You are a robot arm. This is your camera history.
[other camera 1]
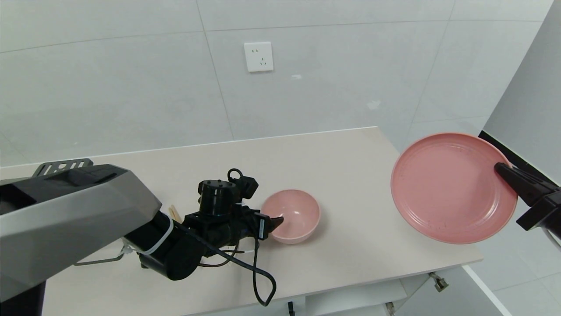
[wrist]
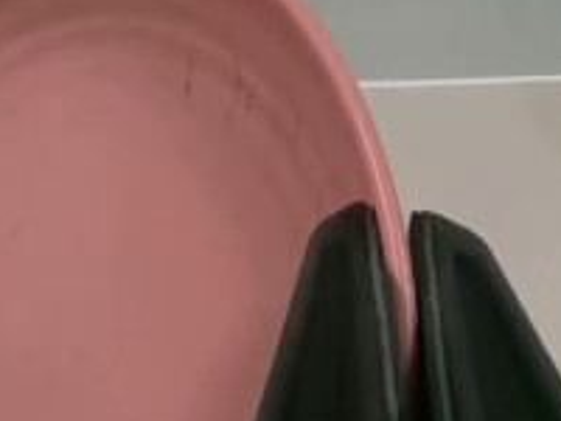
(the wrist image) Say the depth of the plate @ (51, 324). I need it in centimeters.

17.4 centimeters.

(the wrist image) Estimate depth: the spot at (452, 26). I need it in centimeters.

69.6 centimeters.

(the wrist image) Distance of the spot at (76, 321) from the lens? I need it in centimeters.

17.0 centimeters.

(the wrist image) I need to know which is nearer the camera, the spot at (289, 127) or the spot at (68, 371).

The spot at (289, 127).

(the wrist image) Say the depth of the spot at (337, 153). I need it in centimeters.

13.1 centimeters.

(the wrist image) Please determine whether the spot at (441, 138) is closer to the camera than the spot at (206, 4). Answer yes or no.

No.

